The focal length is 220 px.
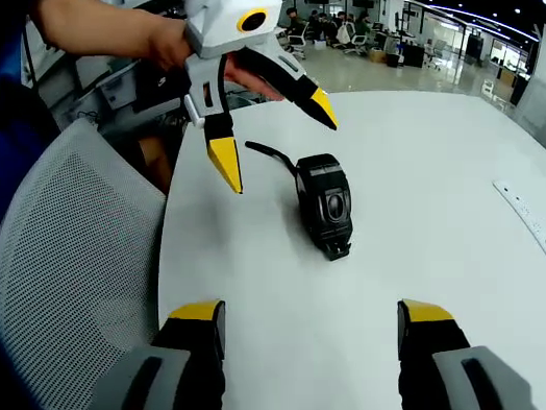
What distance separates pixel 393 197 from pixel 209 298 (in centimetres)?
26.9

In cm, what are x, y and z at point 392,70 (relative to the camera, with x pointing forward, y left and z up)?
(316.0, -215.4, 255.8)

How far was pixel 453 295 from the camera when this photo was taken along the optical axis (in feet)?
0.55

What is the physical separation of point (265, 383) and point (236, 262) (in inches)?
5.44

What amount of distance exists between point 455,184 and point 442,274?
18.0cm

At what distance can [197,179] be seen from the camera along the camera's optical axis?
1.184ft

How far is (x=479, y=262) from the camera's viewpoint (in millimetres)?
182

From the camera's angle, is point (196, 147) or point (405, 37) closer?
point (196, 147)

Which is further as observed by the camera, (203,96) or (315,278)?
(315,278)

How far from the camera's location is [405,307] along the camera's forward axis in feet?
0.27

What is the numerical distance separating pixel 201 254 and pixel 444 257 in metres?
0.30

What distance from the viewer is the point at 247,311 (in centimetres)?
20.8

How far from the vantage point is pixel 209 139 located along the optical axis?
0.571 feet

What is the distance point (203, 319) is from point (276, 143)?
356mm

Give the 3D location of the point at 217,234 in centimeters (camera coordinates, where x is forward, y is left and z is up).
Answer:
(27.9, 7.3, -3.7)

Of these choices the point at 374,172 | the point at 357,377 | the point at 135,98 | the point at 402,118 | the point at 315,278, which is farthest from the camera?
the point at 135,98

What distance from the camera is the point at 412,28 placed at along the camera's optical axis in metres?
3.16

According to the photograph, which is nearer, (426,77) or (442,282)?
(442,282)

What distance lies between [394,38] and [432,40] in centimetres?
131.6

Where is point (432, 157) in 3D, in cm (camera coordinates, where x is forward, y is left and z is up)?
(32.2, -29.0, 8.8)

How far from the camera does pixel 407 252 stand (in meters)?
0.22

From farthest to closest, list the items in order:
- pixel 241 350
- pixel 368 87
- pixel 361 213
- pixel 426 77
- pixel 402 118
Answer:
pixel 426 77 → pixel 368 87 → pixel 402 118 → pixel 361 213 → pixel 241 350

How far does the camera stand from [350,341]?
170 mm
